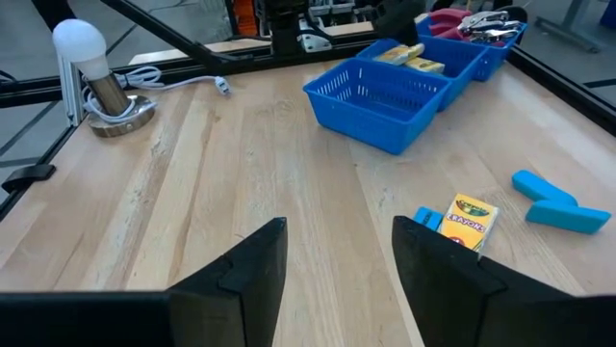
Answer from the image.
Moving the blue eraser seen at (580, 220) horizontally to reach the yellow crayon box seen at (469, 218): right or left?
left
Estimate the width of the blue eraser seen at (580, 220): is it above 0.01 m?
yes
